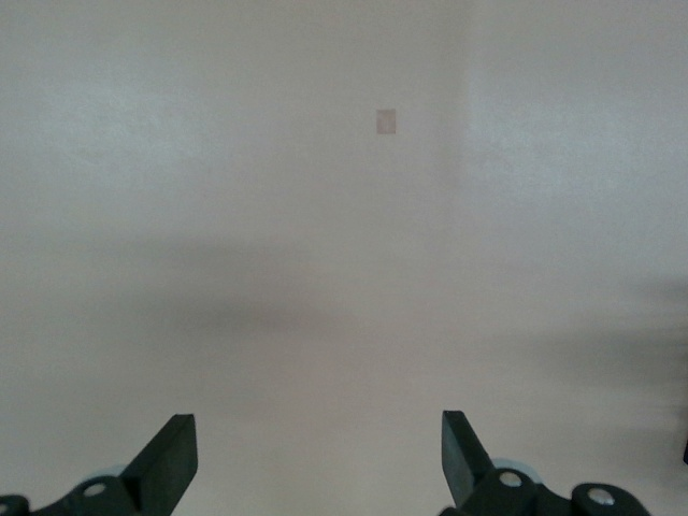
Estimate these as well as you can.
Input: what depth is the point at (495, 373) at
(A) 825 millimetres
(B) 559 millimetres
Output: B
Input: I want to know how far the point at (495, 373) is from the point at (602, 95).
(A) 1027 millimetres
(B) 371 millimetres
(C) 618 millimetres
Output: B
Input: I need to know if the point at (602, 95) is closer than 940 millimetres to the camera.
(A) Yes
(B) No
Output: A
